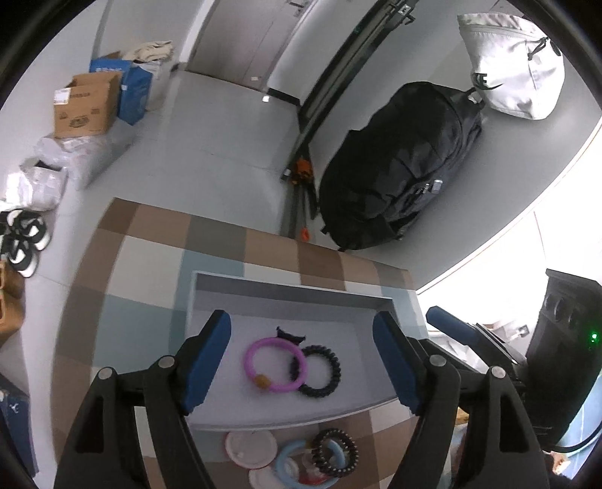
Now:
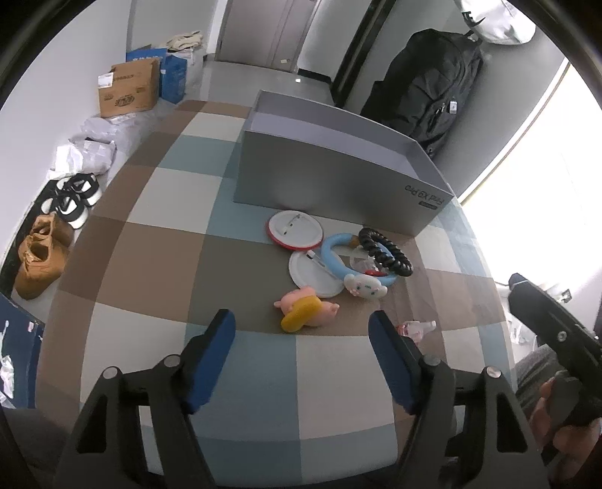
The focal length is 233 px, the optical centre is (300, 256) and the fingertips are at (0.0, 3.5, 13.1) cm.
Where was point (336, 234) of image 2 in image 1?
[290, 439]
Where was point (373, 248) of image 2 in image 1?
[323, 462]
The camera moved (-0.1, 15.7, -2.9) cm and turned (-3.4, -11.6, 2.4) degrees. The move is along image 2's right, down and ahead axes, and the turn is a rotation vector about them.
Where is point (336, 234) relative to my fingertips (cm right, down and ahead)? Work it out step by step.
Same point in image 1: (290, 439)
Lens distortion: too large to triangulate
Estimated depth ≈ 17.6 cm
Right of the camera = (x - centre x) × depth / focal length = (336 - 300) × 17.6 / 233 = 2.7 cm
Down from the camera = (y - centre y) × depth / focal length = (234 - 256) × 17.6 / 233 = -1.7 cm
From the fingertips = (right, down, depth) - fingertips = (2.7, -1.7, 17.6) - (0.0, 3.5, 13.1) = (2.7, -5.2, 4.5) cm
Between the fingers? no
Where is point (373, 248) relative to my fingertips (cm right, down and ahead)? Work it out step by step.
Same point in image 1: (323, 462)
Lens distortion: too large to triangulate
Estimated depth ≈ 15.3 cm
Right of the camera ≈ 5.0 cm
Down from the camera ≈ -0.6 cm
From the fingertips = (right, down, depth) - fingertips = (5.0, -0.6, 15.3) - (0.0, 3.5, 13.1) = (5.0, -4.1, 2.2) cm
Between the fingers? no
